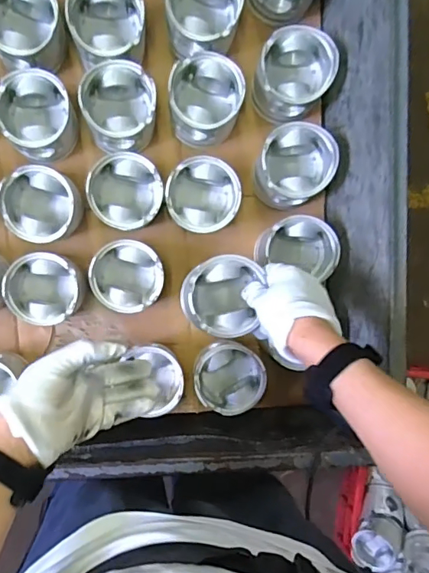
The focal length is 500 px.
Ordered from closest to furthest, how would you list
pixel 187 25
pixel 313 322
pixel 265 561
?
pixel 265 561
pixel 313 322
pixel 187 25

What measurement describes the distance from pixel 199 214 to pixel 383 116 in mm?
234

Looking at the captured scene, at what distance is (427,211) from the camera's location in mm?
1220

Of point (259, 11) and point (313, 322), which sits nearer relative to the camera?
point (313, 322)

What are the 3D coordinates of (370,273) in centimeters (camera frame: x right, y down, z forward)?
(18.2, -1.3, 61.1)

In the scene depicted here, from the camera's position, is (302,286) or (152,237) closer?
(302,286)

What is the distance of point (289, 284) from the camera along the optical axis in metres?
0.515

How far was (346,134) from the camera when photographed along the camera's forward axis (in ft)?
2.203

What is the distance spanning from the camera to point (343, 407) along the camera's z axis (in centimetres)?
43.6

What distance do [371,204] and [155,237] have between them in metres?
0.287

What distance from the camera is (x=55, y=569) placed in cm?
40.9

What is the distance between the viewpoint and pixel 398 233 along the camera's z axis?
0.571 m

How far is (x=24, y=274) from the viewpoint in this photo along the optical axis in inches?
26.03

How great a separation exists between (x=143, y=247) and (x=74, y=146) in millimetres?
184

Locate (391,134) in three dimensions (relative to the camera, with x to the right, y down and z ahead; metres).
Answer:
(0.185, -0.158, 0.565)

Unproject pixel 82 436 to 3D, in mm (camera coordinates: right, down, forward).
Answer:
(-122, 138, 444)

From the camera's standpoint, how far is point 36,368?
41.4 centimetres

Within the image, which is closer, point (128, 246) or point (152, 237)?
point (128, 246)

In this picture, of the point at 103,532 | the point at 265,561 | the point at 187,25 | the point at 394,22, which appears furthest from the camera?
the point at 187,25

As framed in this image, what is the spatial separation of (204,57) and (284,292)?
0.328 m

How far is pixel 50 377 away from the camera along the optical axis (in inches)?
16.17

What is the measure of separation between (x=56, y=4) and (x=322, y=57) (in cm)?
33.5

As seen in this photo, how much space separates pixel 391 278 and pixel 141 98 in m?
0.391
